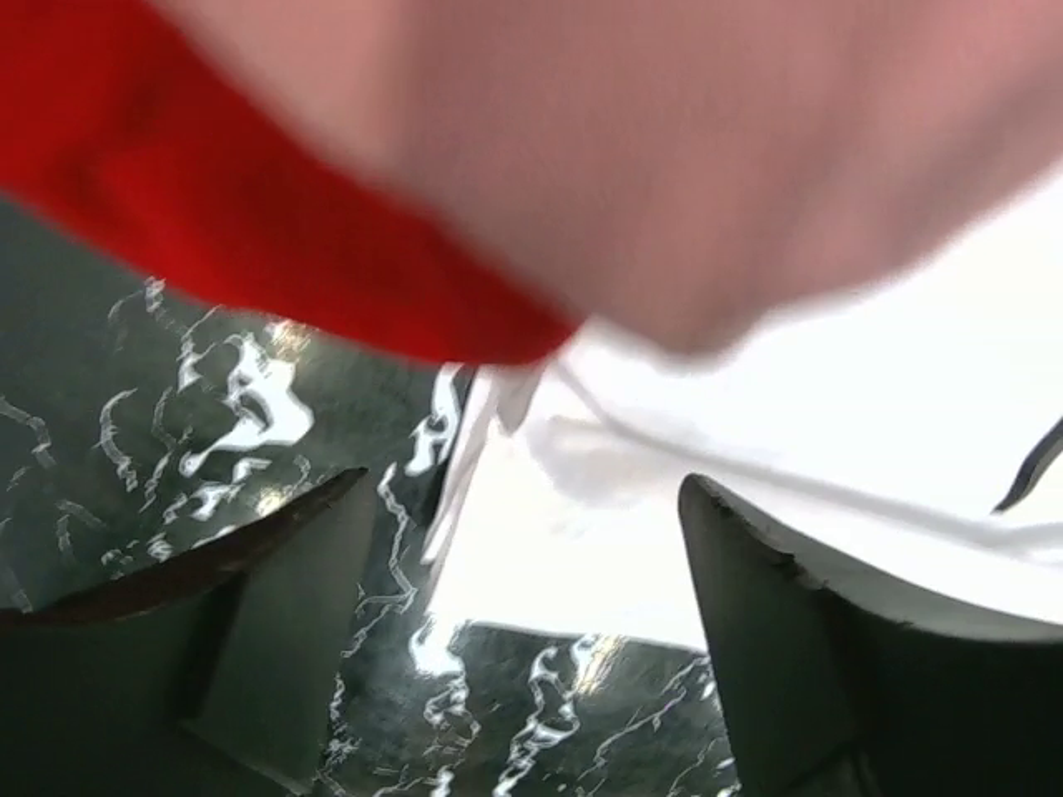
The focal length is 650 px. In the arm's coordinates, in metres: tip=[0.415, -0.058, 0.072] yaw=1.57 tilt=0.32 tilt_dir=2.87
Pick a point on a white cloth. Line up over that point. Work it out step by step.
White cloth: pixel (881, 414)
Where the gripper would land: (511, 367)
Gap right in the picture ≈ 0.124 m
Gap up in the picture ≈ -0.021 m
Picture right, in the arm's axes = (cos(yaw), sin(yaw)) = (cos(1.57), sin(1.57)) = (0.001, 1.000)
Picture up, in the arm's axes = (-sin(yaw), cos(yaw)) = (-1.000, 0.001)
Move = gap right × picture right + gap up × picture up = 0.124 × (0.001, 1.000) + (-0.021) × (-1.000, 0.001) = (0.021, 0.124) m
Target = tip + move = (0.415, -0.058) + (0.021, 0.124) = (0.436, 0.066) m
Length of the move = √(0.021² + 0.124²) = 0.126 m
Already lined up (within 0.02 m)? 0.126 ≥ 0.02, so no
